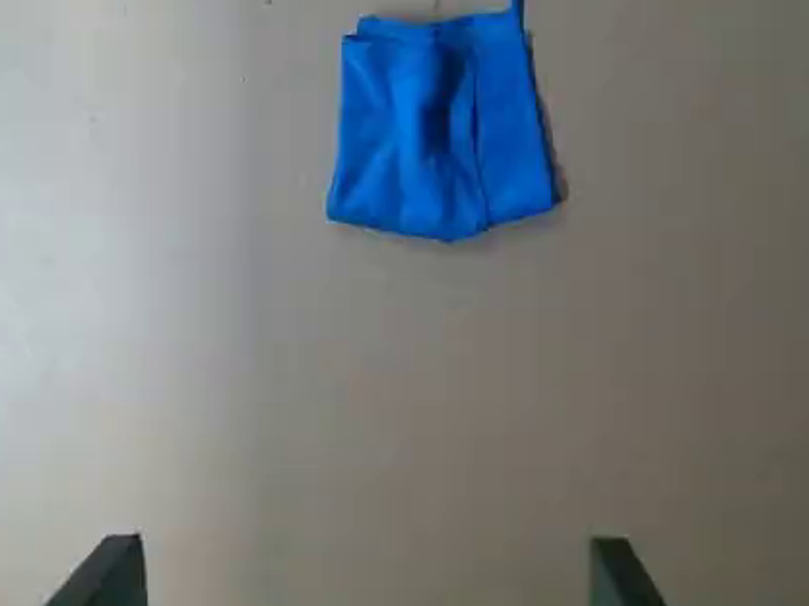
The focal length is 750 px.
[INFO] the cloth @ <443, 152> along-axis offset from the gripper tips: 392 millimetres.
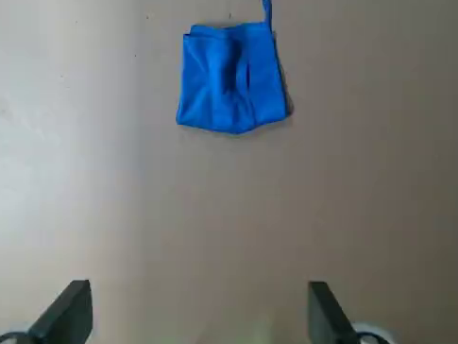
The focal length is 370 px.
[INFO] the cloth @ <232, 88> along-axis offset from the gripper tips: 391 millimetres.
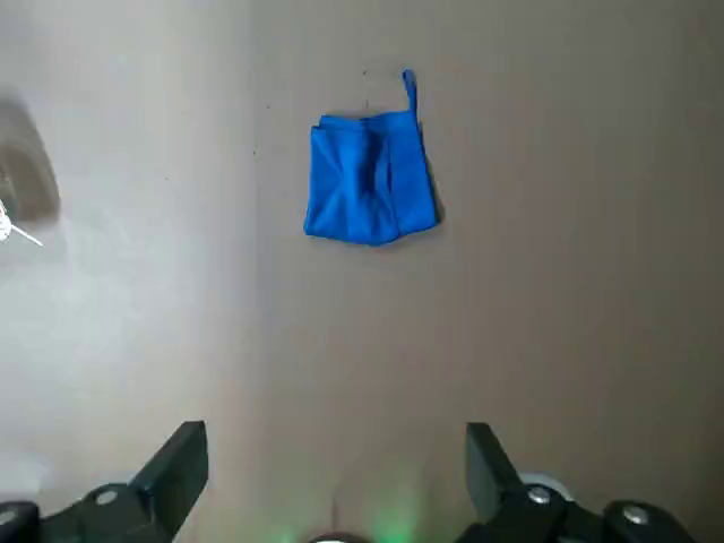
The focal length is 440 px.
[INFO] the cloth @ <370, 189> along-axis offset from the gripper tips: 390 millimetres.
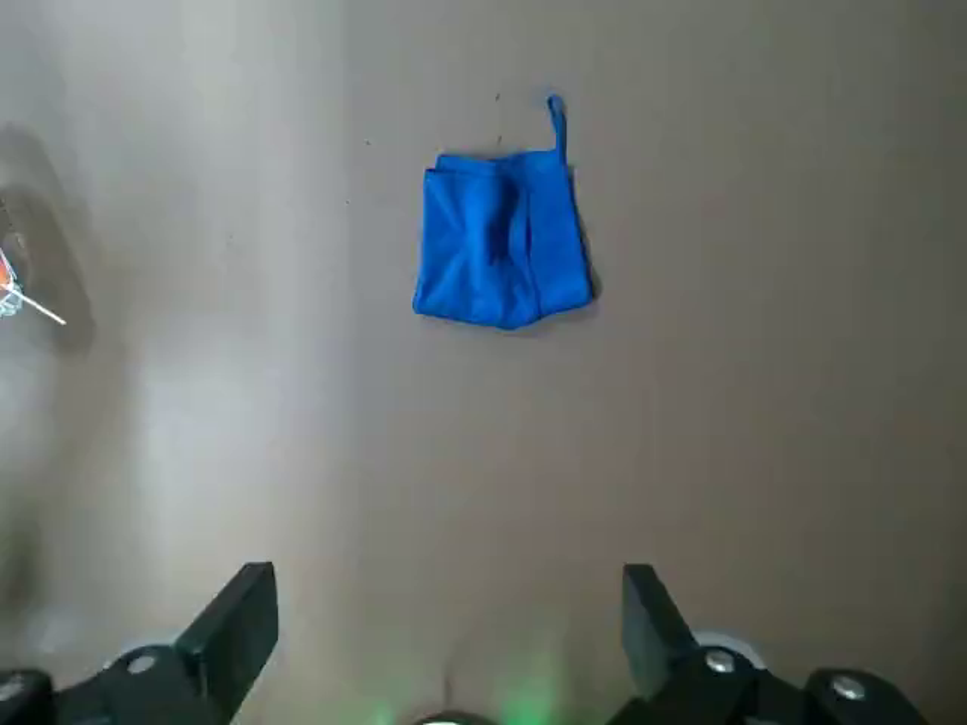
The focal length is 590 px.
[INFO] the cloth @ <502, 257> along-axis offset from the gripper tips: 390 millimetres.
